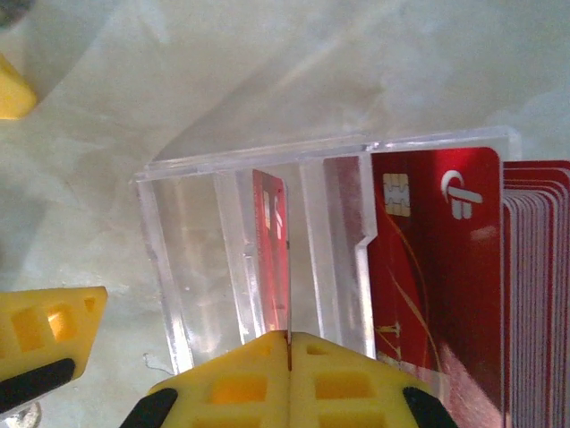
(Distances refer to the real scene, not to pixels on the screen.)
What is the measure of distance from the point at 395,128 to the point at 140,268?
4.92 inches

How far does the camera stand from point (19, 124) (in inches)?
5.77

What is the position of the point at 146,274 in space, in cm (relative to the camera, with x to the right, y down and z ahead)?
(-6.2, 2.7, 15.8)

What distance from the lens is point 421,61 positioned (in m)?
0.136

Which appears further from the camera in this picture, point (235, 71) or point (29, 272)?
point (29, 272)

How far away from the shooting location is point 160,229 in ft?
0.503

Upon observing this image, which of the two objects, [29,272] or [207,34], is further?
[29,272]

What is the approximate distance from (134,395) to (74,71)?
0.150m

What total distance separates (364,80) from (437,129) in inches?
1.38

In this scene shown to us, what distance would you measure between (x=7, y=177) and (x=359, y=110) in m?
0.153

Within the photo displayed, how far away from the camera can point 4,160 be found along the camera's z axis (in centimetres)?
15.0

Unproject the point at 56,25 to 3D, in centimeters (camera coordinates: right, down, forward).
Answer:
(-9.0, -7.4, 13.8)

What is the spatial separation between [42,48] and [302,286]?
144 mm

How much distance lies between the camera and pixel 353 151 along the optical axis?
5.64 inches

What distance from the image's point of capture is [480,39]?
0.438 feet

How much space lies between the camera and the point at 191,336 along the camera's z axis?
16.3cm

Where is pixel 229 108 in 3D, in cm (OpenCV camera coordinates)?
(-2.2, -4.2, 14.2)

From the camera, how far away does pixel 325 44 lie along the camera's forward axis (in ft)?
0.447

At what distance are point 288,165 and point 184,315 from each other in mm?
83

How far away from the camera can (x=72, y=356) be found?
0.094 m
